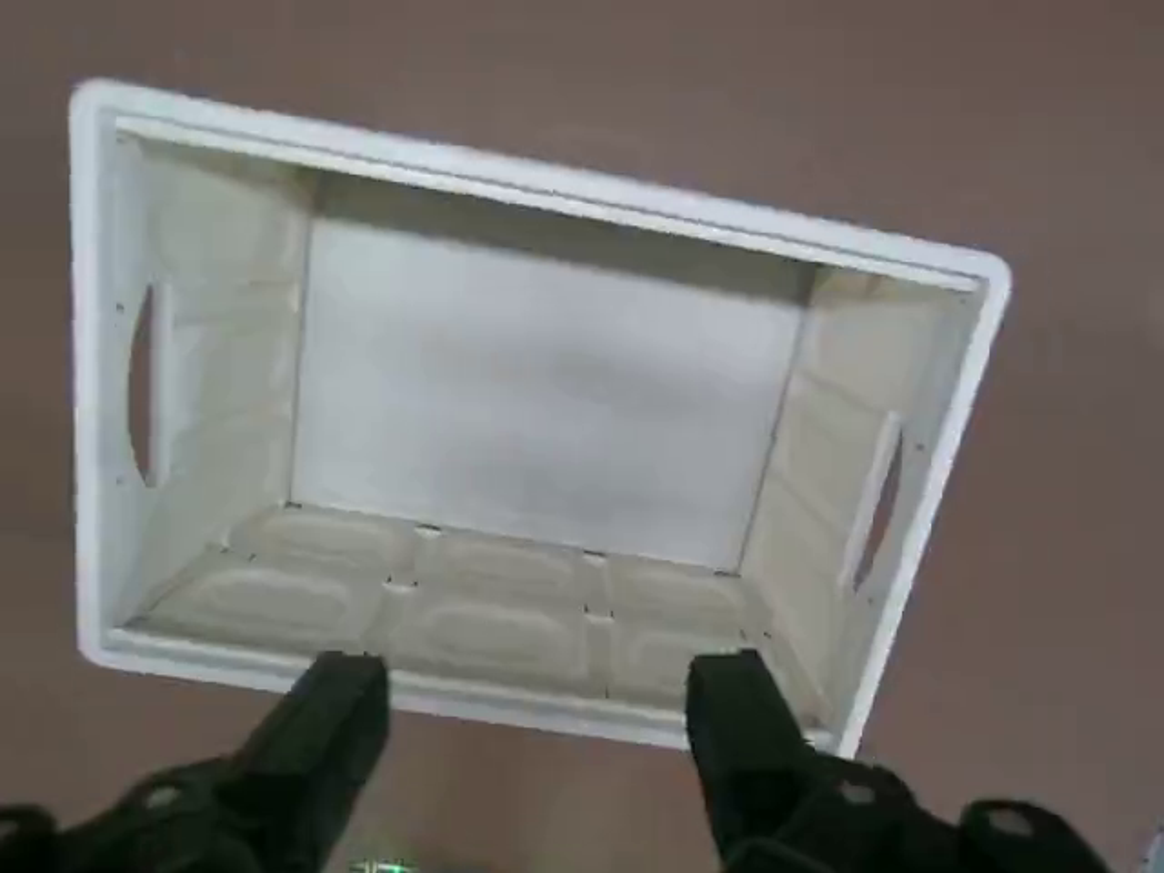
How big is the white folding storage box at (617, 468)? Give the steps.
Physical size ~ 41.7 cm
Endpoints: (76, 368), (929, 527)
Size in pixels = sqrt((929 - 76)**2 + (527 - 368)**2) = 868 px
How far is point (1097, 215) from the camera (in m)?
0.525
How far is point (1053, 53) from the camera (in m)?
0.495
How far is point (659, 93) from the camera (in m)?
0.498
